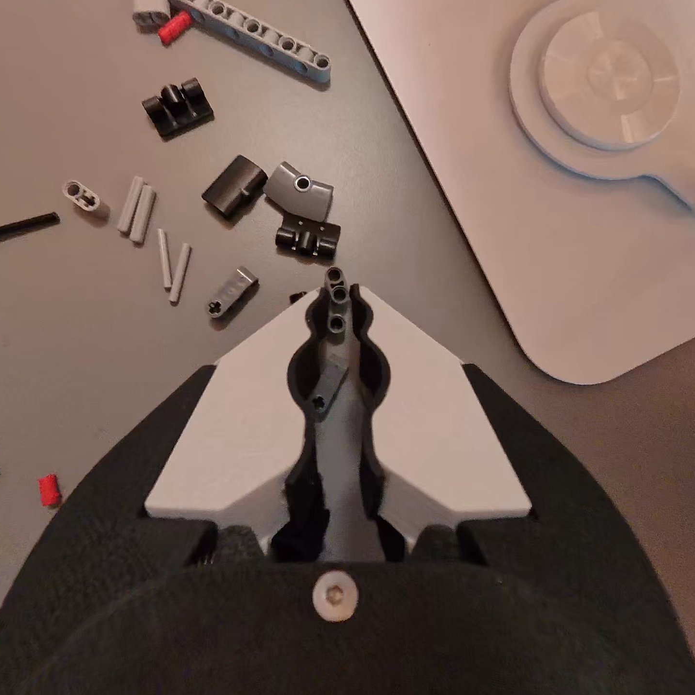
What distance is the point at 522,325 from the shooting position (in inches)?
6.31

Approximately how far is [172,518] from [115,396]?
0.347 ft

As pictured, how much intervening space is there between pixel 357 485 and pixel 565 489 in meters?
0.10

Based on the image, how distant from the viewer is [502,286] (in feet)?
0.53

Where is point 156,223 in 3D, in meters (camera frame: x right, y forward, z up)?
(-0.077, 0.154, 0.051)

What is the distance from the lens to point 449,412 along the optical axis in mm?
83

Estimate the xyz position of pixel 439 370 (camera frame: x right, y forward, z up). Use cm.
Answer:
(2.2, 9.4, -0.5)

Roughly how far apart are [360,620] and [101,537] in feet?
0.13

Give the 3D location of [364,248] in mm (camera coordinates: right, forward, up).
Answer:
(8, 160, 42)

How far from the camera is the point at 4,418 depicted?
5.71 inches

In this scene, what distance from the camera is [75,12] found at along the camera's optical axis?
15.5 centimetres

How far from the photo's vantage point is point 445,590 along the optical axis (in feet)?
0.17

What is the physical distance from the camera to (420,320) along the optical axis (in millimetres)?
161

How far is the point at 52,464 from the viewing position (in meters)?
0.15

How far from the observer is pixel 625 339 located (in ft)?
0.54

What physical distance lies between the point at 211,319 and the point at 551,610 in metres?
0.14

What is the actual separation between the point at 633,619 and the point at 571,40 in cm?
20.4
